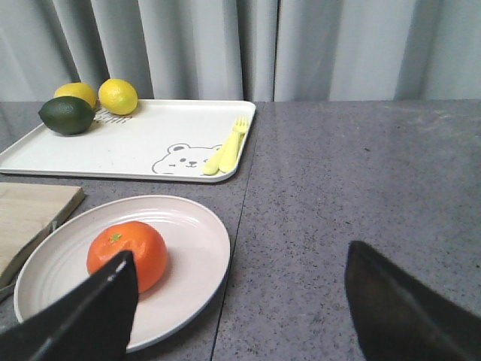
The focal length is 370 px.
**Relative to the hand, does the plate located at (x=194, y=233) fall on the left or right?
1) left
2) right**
1

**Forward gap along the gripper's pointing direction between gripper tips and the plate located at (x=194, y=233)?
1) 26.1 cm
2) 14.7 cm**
1

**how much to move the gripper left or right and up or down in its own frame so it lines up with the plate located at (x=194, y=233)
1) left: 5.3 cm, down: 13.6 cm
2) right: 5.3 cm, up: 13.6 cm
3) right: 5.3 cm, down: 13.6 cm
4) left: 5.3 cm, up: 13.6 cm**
1

